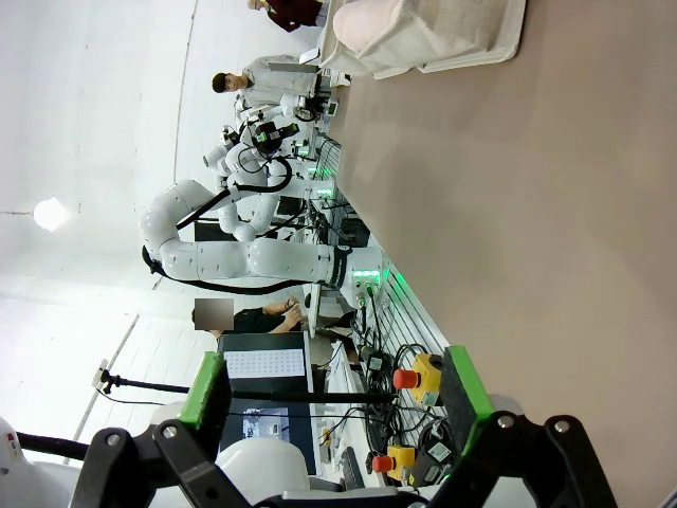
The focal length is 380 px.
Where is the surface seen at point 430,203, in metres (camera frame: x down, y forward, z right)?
(-0.079, 0.515, 0.124)

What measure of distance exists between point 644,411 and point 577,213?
0.150m

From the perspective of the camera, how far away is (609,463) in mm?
178

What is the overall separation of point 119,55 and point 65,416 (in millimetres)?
4017

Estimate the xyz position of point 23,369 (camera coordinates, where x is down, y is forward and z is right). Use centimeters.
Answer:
(96.1, 247.2, -279.1)

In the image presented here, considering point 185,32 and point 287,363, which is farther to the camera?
point 185,32

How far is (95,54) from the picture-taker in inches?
140.62

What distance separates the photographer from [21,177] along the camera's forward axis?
3629 mm

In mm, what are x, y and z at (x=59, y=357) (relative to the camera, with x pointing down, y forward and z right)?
(868, 2754, -2530)

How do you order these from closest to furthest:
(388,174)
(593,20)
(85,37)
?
1. (593,20)
2. (388,174)
3. (85,37)

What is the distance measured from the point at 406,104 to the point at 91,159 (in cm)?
466.9

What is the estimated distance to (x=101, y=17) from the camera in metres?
3.444

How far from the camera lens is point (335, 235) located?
224.1 cm

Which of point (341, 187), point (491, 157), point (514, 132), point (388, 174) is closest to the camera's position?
point (514, 132)

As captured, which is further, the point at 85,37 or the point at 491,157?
the point at 85,37

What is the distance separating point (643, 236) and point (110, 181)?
5017 mm

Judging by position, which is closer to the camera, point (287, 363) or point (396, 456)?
point (396, 456)

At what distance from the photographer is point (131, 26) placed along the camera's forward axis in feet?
11.877

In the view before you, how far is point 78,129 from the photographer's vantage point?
12.377ft

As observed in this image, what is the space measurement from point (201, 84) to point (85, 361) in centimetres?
339.8

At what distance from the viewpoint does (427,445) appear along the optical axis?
2.184 feet

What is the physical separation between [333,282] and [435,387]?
522 millimetres

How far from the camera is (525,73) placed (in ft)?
1.008
